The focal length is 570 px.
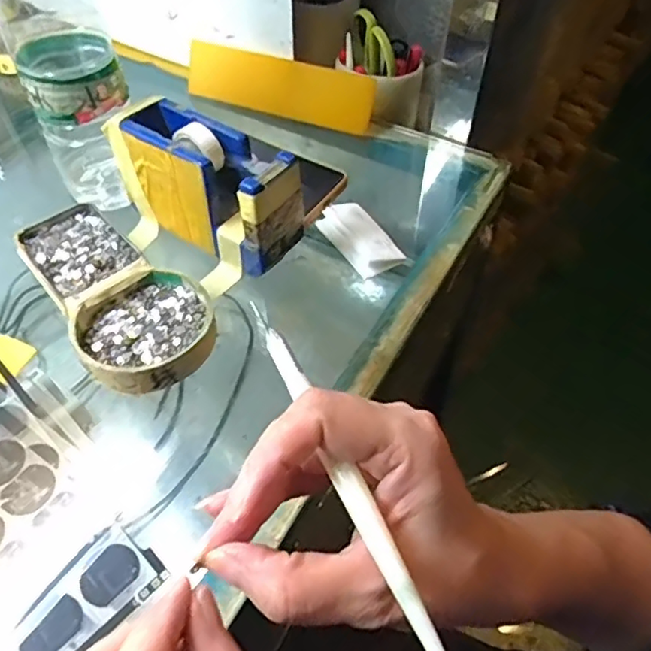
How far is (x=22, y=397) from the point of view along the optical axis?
1.095 ft

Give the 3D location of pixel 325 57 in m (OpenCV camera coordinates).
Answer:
(0.000, -0.269, 0.555)

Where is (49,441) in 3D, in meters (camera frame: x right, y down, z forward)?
(-0.149, 0.062, 0.317)

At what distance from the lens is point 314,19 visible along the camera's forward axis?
20.84 inches

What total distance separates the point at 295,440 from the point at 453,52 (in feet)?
1.288

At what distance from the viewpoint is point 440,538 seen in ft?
0.664

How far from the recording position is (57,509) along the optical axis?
0.295 meters

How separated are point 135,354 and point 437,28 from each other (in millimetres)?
408

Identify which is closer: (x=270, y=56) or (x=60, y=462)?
(x=60, y=462)

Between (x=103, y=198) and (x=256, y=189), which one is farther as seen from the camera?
(x=103, y=198)

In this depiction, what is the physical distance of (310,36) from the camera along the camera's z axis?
539mm

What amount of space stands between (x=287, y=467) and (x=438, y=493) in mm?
54

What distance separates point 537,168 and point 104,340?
0.762 m

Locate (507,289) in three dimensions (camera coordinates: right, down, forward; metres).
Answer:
(0.365, -0.073, 1.145)

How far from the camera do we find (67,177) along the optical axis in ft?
1.391

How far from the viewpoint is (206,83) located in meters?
0.545

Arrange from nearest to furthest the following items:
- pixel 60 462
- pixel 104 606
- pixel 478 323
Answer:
pixel 104 606, pixel 60 462, pixel 478 323

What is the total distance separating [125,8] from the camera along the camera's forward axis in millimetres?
562

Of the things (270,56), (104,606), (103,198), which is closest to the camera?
(104,606)

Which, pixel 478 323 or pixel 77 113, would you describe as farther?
pixel 478 323

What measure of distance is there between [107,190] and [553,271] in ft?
2.943

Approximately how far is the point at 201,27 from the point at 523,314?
0.890 meters

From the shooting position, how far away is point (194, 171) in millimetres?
354
